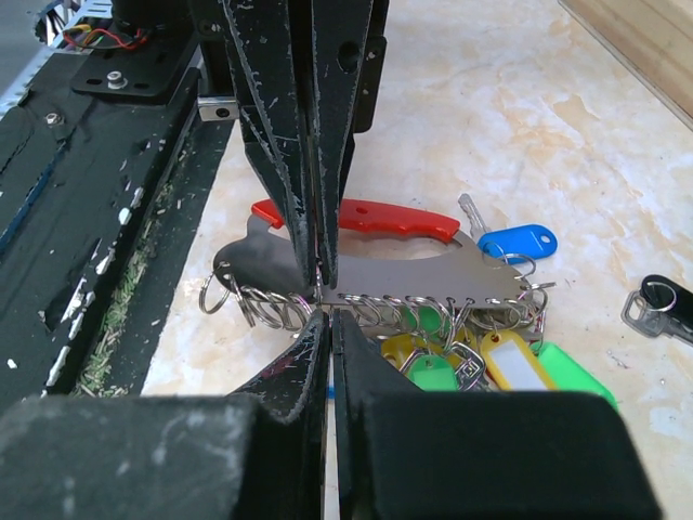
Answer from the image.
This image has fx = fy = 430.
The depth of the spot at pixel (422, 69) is 332 mm.
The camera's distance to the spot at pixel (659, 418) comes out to 194 mm.
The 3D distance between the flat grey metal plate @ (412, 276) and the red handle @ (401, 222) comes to 55 mm.
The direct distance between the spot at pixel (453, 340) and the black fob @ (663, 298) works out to 124 mm.
